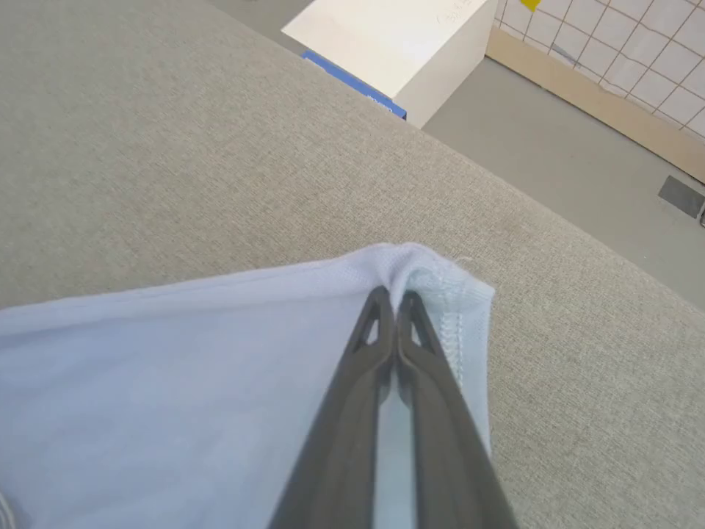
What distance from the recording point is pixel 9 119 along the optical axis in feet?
0.880

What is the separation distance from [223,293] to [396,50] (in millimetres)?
491

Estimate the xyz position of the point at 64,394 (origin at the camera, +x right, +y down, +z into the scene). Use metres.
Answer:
(-0.143, 0.065, 0.187)

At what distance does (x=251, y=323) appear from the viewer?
18.6 centimetres

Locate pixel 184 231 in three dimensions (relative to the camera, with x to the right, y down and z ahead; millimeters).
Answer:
(-99, -20, 222)

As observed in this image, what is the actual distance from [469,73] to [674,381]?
67.2 centimetres

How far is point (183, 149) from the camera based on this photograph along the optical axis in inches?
9.59

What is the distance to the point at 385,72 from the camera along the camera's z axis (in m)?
0.518

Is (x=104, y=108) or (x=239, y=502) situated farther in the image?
(x=104, y=108)

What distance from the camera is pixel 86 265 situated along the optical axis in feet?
0.724

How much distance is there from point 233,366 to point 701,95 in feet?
2.258

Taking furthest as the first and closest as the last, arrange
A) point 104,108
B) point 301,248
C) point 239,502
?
point 104,108, point 301,248, point 239,502

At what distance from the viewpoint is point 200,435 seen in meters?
0.175

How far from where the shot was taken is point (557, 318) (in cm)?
19.1

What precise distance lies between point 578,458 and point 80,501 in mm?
236

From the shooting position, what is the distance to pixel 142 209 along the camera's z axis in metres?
0.230

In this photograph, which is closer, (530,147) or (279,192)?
(279,192)

